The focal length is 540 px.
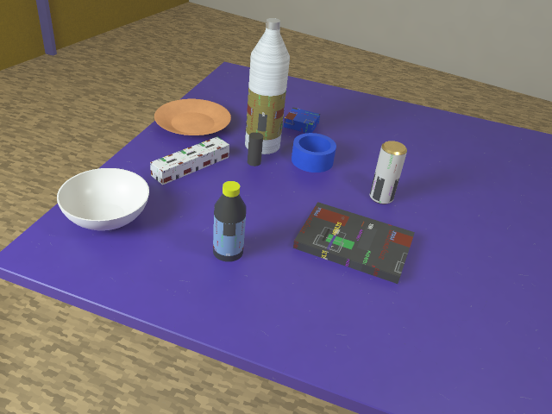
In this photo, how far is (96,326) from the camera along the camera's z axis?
1.859 meters

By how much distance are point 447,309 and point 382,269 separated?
0.424ft

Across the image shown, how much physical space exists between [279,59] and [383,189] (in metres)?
0.360

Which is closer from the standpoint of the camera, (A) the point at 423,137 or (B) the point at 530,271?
(B) the point at 530,271

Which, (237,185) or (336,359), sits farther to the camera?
(237,185)

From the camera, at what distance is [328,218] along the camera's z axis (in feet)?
3.607

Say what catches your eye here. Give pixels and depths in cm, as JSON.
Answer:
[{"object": "box", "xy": [189, 160], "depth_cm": 119.2}, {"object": "bottle", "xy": [267, 87], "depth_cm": 120.4}, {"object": "plate", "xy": [192, 116], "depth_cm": 141.9}]

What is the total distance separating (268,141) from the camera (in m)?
1.291

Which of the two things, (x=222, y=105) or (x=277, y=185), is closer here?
(x=277, y=185)

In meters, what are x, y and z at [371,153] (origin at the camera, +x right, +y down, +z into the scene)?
(0.239, -0.135, 1.359)

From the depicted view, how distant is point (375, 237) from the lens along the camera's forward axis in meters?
1.065

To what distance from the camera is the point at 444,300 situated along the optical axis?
973mm

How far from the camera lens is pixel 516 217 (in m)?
1.195

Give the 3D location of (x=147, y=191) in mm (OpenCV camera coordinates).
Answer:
(-253, -30, 1051)

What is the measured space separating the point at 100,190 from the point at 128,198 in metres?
0.062

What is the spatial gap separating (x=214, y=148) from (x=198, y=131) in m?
0.145

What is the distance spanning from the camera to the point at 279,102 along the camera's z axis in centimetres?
123.7

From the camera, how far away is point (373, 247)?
104.0 centimetres
